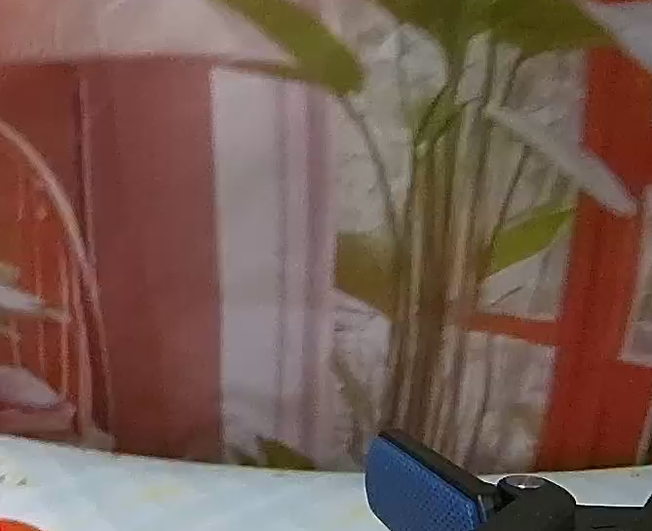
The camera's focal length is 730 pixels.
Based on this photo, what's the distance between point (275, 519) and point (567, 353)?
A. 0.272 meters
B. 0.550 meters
A
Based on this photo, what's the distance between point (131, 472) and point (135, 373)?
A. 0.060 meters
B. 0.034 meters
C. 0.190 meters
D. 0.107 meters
D
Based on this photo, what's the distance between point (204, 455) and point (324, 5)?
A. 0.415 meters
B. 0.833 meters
A
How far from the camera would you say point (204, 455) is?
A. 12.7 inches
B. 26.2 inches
B
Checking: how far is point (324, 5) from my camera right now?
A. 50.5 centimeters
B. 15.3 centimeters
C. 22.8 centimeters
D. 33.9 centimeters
A
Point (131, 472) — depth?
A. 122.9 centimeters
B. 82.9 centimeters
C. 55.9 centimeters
C
